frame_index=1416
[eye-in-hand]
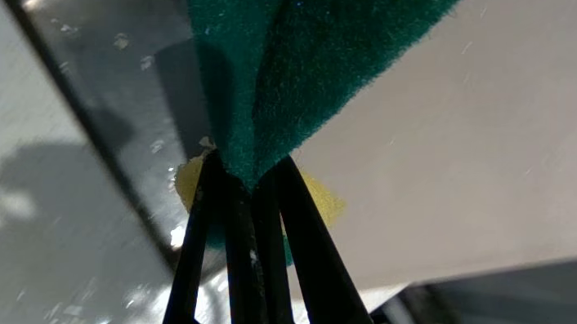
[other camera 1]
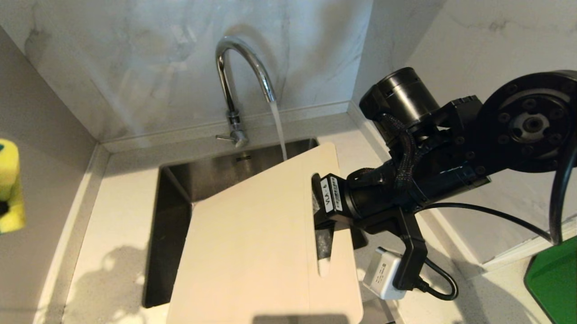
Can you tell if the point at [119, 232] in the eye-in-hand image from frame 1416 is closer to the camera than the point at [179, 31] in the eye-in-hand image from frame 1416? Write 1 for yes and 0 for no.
1
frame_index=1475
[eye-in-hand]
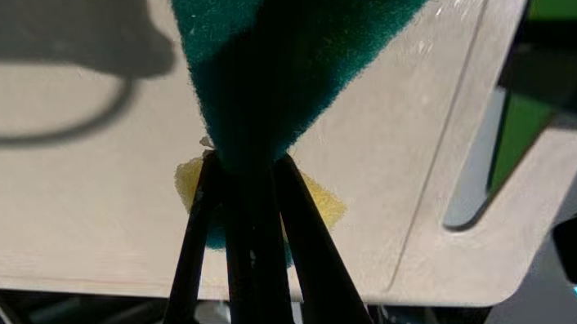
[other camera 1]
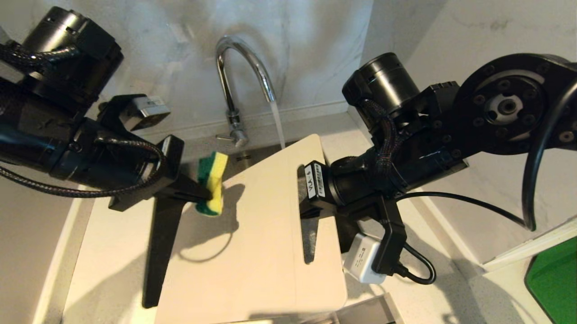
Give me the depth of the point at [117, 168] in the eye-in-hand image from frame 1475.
Roughly 8.8 inches.
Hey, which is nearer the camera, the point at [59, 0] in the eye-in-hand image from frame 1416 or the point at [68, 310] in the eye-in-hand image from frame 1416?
The point at [68, 310] in the eye-in-hand image from frame 1416, I think.
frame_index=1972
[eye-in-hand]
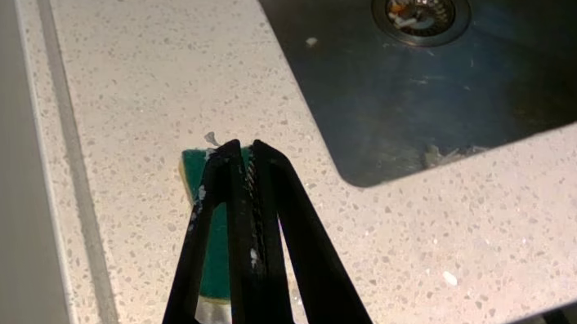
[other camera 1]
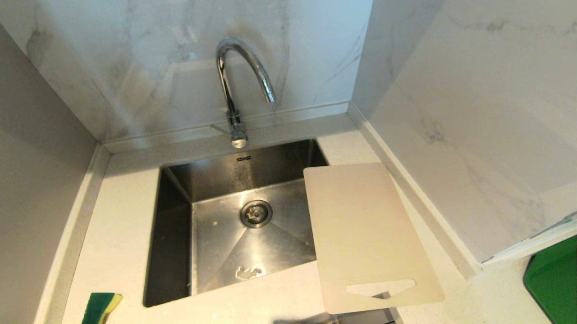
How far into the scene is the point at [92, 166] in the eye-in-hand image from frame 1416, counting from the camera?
Roughly 16.0 inches from the viewpoint.
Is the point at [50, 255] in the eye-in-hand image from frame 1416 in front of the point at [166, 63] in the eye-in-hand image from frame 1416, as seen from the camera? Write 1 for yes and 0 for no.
1
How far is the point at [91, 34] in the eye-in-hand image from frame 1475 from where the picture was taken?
Depth: 7.4 inches.
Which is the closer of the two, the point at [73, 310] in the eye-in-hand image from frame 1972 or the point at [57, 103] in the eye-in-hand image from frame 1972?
The point at [73, 310] in the eye-in-hand image from frame 1972, I think.
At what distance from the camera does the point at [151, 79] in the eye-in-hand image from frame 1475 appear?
That's 8.0 inches.
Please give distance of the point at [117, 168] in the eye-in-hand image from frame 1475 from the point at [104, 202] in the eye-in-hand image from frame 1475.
That's roughly 0.8 inches.
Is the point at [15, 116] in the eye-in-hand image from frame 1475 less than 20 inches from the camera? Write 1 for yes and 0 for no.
1
